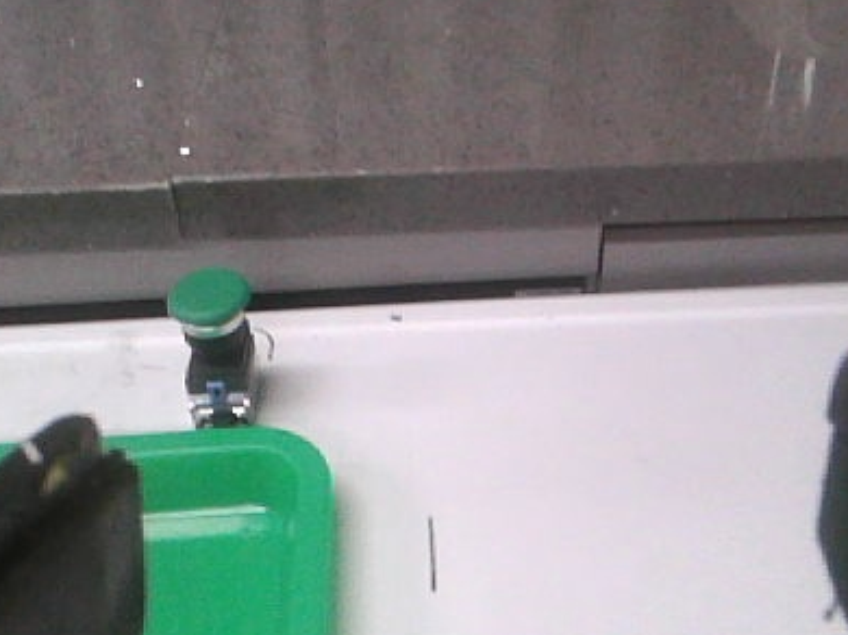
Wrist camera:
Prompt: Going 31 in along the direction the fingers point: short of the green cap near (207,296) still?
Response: no

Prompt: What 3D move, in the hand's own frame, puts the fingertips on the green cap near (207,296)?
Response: left 120 mm; down 152 mm; forward 354 mm

